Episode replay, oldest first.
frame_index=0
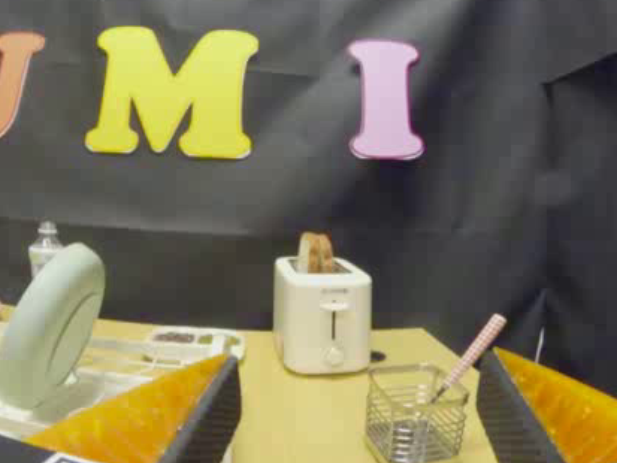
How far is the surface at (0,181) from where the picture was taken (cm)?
Approximately 88.7 centimeters.

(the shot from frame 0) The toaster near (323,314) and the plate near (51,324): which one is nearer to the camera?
The plate.

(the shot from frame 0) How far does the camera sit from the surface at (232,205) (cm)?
Approximately 98.5 centimeters.

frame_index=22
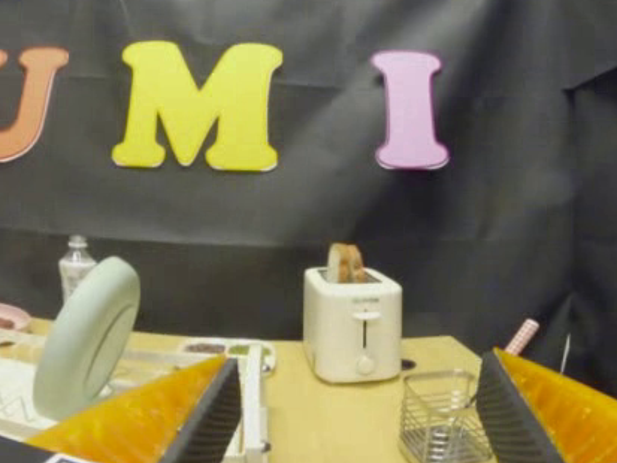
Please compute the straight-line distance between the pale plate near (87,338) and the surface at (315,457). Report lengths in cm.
Approximately 25.7 centimeters.

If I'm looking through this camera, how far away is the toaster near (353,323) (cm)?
Approximately 65.6 centimeters.

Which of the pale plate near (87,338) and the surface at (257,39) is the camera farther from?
The surface at (257,39).

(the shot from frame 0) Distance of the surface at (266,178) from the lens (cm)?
Approximately 99.7 centimeters.

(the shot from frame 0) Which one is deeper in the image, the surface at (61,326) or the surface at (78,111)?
The surface at (78,111).

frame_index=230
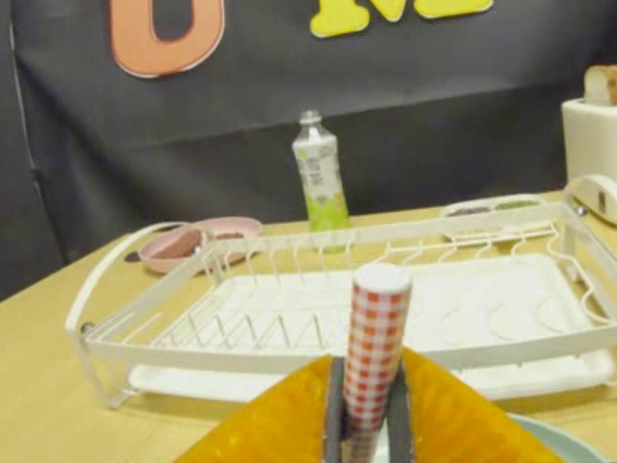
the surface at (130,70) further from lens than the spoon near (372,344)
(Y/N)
Y.

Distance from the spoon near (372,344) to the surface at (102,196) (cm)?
Approximately 109.1 centimeters.

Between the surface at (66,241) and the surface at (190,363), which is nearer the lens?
The surface at (190,363).

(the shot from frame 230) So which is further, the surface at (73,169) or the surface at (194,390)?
The surface at (73,169).

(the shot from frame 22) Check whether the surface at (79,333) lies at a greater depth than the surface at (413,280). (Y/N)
N.

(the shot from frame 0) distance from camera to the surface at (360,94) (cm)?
Approximately 102.5 centimeters.

